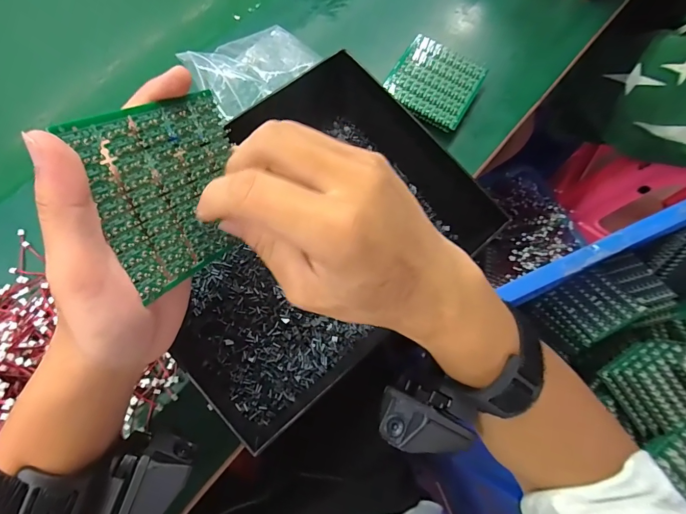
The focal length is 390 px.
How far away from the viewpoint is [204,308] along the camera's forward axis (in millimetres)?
282

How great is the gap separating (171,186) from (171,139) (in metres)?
0.02

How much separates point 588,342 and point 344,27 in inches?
19.27

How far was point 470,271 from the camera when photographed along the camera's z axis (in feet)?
0.68

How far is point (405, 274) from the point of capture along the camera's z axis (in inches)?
6.74

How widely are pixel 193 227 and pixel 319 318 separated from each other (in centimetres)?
12.8

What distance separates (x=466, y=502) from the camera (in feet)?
2.03

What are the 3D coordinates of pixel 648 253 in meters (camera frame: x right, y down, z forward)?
(0.473, -0.006, 0.665)

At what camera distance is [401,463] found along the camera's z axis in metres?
0.47

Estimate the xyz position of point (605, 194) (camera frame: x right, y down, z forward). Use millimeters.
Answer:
(612, -149, 994)

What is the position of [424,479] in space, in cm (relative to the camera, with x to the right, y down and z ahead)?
(13.1, 37.2, 66.9)

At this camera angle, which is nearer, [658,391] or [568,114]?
[658,391]

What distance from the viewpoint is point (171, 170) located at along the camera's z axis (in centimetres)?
18.4

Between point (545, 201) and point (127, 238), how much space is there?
803 millimetres

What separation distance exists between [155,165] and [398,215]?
4.57 inches

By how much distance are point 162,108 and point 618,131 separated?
89.1cm

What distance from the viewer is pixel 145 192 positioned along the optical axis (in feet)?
0.57

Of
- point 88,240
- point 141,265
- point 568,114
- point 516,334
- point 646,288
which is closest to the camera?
point 88,240

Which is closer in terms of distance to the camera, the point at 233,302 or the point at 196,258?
the point at 196,258

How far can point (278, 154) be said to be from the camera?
6.20 inches

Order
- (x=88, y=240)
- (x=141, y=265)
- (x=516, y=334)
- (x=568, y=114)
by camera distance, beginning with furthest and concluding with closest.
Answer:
1. (x=568, y=114)
2. (x=516, y=334)
3. (x=141, y=265)
4. (x=88, y=240)

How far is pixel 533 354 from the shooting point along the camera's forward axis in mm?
232

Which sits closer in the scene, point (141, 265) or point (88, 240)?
point (88, 240)
